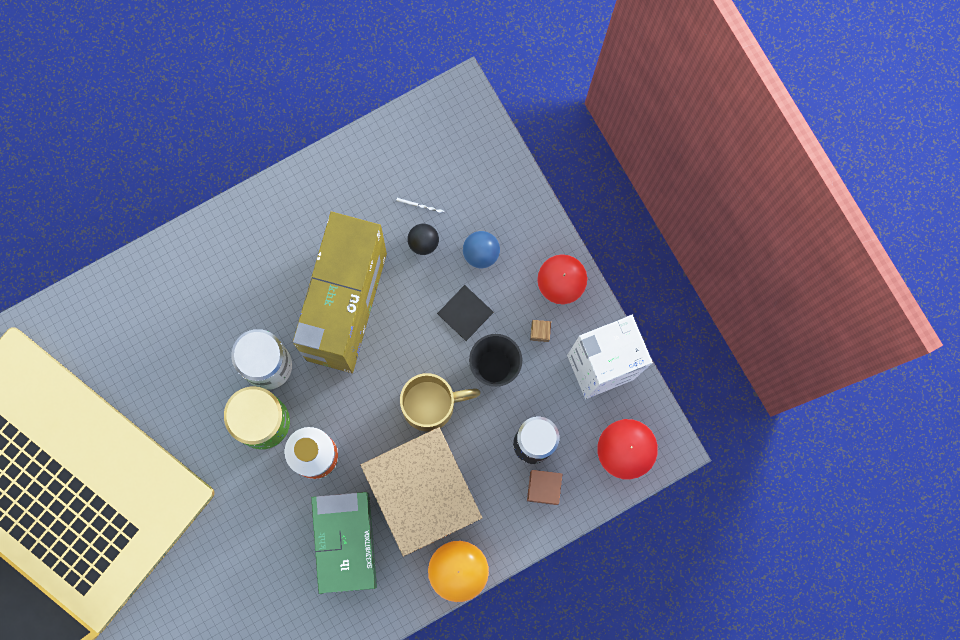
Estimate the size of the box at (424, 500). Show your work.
Physical size ≈ 12.9 cm
Endpoints: (399, 446), (442, 537)
Apparent size = √((442 - 399)² + (537 - 446)²) = 101 px
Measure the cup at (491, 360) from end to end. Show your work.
Physical size ≈ 6.9 cm
Endpoints: (469, 360), (521, 360)
Apparent size = 521 - 469 = 52 px
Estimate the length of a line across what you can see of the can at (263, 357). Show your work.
Physical size ≈ 6.2 cm
Endpoints: (244, 377), (279, 342)
Apparent size = √((279 - 244)² + (377 - 342)²) = 49 px
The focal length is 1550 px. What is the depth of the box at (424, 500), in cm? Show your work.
Depth = focal length · physical size / apparent size = 1550 · 12.9 / 101 = 198.0 cm
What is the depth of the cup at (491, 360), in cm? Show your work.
Depth = focal length · physical size / apparent size = 1550 · 6.9 / 52 = 205.7 cm
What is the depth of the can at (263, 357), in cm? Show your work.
Depth = focal length · physical size / apparent size = 1550 · 6.2 / 49 = 196.1 cm
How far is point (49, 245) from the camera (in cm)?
280.8
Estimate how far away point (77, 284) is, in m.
2.101
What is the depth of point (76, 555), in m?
2.036
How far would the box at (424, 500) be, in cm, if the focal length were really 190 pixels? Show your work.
Depth = focal length · physical size / apparent size = 190 · 12.9 / 101 = 24.3 cm
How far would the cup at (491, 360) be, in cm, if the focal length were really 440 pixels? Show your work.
Depth = focal length · physical size / apparent size = 440 · 6.9 / 52 = 58.4 cm
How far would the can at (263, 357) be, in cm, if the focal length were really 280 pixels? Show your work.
Depth = focal length · physical size / apparent size = 280 · 6.2 / 49 = 35.4 cm
